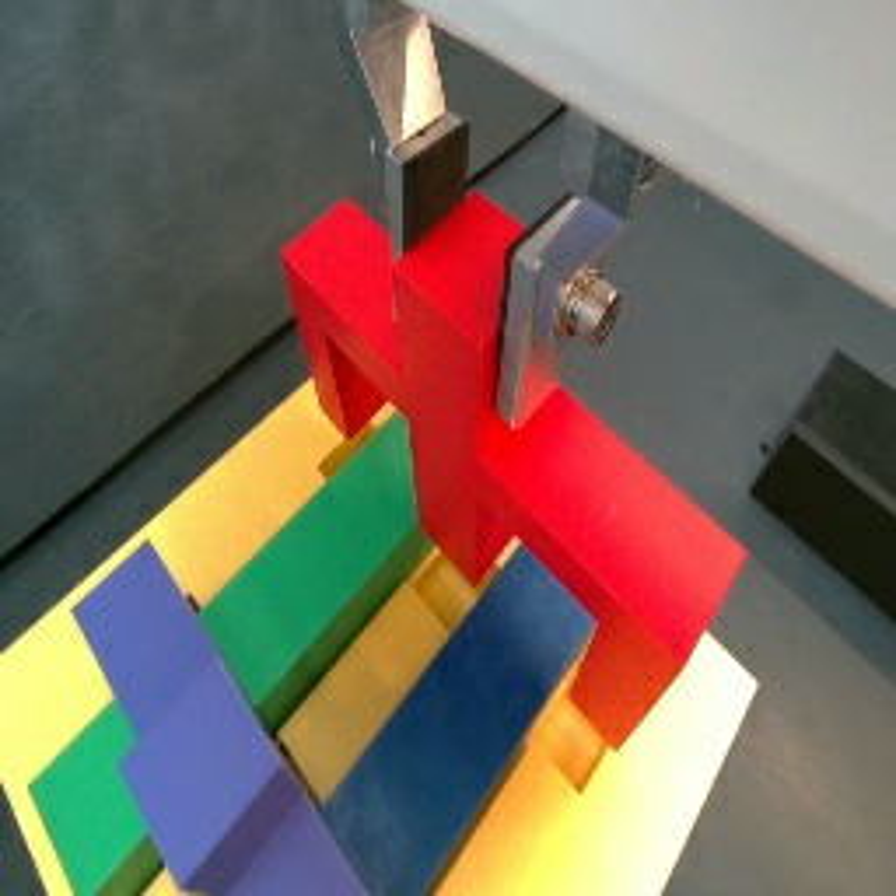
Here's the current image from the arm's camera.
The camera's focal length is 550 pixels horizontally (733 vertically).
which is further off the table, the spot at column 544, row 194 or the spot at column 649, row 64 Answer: It's the spot at column 649, row 64.
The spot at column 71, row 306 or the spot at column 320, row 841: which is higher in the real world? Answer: It's the spot at column 320, row 841.
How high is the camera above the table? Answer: The camera is at 27.7 centimetres.
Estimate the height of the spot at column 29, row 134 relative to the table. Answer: Its height is 10.8 centimetres.
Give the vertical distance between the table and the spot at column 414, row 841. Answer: It's 7.9 centimetres up.
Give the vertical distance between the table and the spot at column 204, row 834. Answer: It's 13.0 centimetres up.
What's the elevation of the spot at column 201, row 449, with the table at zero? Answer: Its height is 0.0 centimetres.
